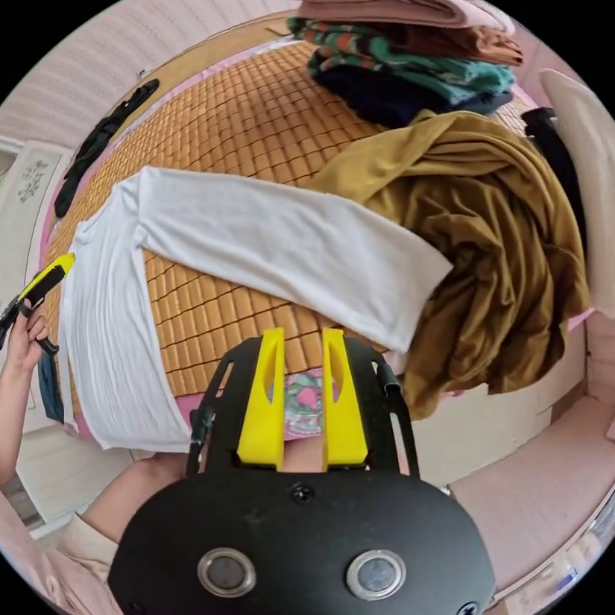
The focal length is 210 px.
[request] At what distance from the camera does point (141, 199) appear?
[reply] 311 mm
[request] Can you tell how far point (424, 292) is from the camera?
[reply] 200 mm
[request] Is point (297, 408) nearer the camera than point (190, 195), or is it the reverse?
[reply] point (297, 408)
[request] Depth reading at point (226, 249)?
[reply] 259 mm
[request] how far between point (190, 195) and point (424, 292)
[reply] 368 mm
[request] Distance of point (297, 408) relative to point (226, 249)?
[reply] 225 mm
